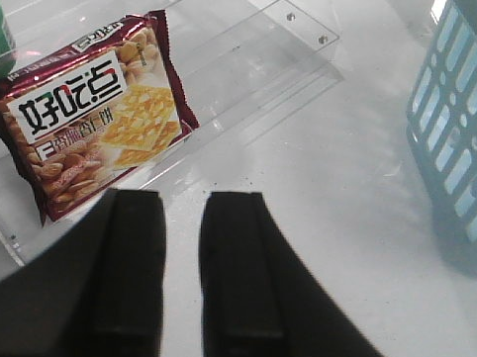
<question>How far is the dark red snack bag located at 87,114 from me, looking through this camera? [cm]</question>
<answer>33.8</answer>
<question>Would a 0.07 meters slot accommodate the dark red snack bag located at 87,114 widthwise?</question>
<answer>No.</answer>
